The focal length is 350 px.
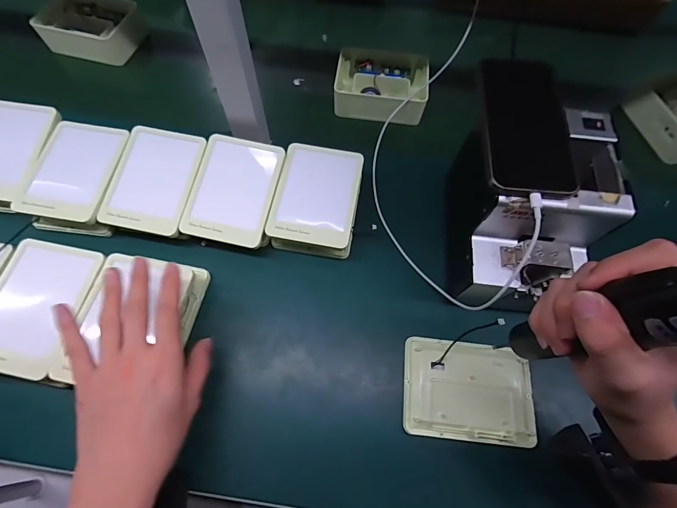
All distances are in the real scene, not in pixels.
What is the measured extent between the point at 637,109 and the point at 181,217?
698 millimetres

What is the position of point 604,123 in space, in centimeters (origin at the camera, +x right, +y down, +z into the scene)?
(26.3, -12.9, 34.2)

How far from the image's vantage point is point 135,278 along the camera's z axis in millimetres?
326

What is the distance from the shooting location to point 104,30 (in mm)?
571

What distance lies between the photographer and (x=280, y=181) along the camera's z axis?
43.0 centimetres

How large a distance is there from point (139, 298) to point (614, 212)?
436 mm

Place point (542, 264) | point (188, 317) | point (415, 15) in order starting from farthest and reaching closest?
point (415, 15) > point (188, 317) > point (542, 264)

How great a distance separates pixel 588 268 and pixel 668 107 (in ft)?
1.61

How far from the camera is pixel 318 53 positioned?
61.5 cm

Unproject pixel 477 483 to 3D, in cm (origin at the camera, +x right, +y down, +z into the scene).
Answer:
(14.0, 23.1, 34.9)

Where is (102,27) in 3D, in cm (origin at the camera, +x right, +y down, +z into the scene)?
(-39.7, -38.1, 58.2)

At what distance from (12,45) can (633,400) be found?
90.8 centimetres

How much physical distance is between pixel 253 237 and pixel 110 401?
0.21m

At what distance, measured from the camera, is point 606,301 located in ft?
0.66

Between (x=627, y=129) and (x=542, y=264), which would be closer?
(x=542, y=264)

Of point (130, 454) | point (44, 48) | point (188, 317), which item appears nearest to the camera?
point (130, 454)

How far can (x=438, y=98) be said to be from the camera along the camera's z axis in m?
0.51

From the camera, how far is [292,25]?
66.7 centimetres

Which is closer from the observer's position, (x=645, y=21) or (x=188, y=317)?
(x=188, y=317)

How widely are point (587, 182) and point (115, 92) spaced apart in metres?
0.75

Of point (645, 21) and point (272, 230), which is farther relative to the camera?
point (645, 21)

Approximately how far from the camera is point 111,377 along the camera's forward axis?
0.28 m

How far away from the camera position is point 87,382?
0.29 metres
